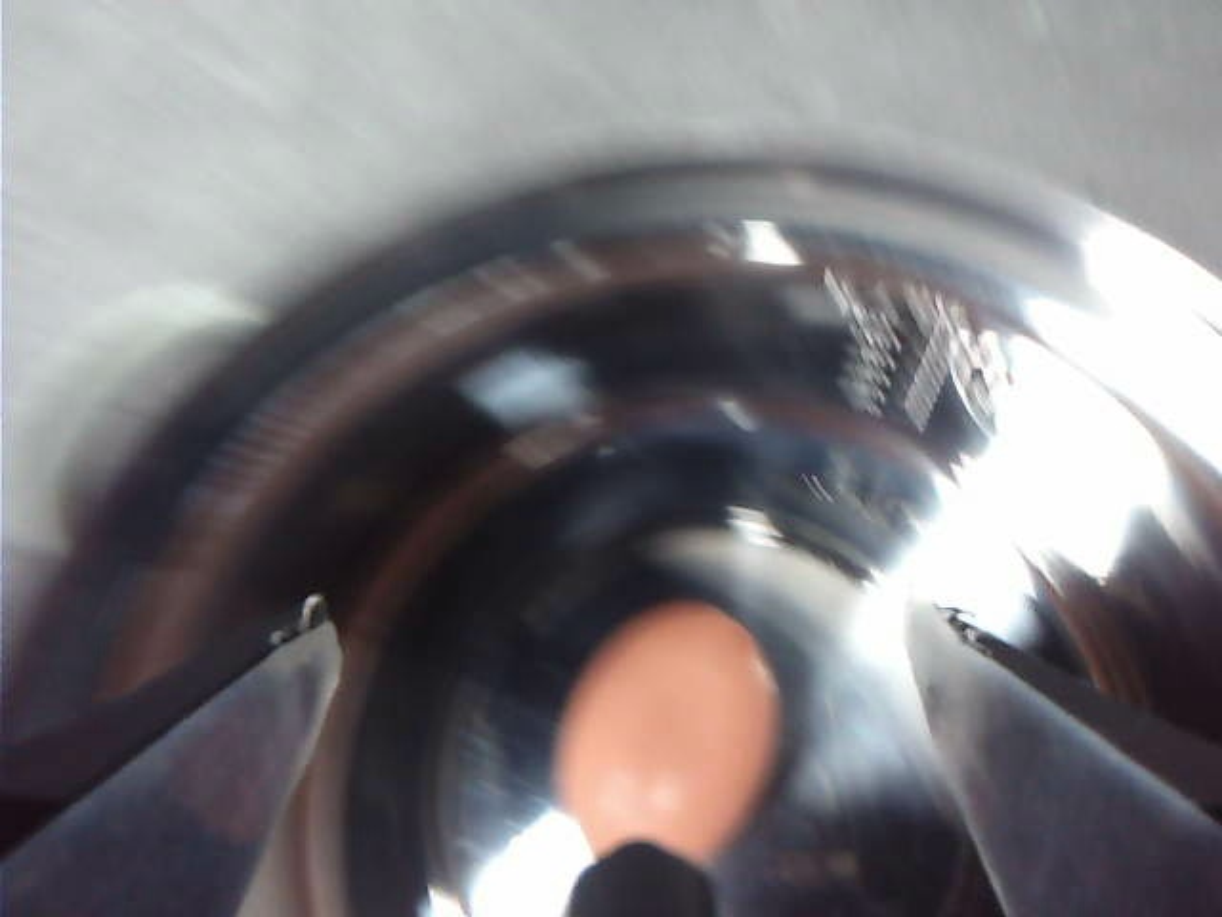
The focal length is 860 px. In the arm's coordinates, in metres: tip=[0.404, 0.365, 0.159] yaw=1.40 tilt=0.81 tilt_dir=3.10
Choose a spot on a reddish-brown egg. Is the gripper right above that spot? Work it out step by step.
Reddish-brown egg: pixel (669, 726)
Spot straight below the gripper: (653, 677)
Offset right in the picture ~ 0.003 m
Offset up in the picture ~ -0.011 m
Picture right, in the arm's axes = (cos(yaw), sin(yaw)) = (cos(1.40), sin(1.40)) = (0.170, 0.985)
Picture up, in the arm's axes = (-sin(yaw), cos(yaw)) = (-0.985, 0.170)
Move = offset right * picture right + offset up * picture up = 0.003 * (0.170, 0.985) + (-0.011) * (-0.985, 0.170) = (0.011, 0.001) m
New position = tip + move = (0.404, 0.365) + (0.011, 0.001) = (0.415, 0.366) m
Length of the move = sqrt(0.011**2 + 0.001**2) = 0.011 m
Lined up (within 0.02 m)? 0.011 < 0.02, so yes
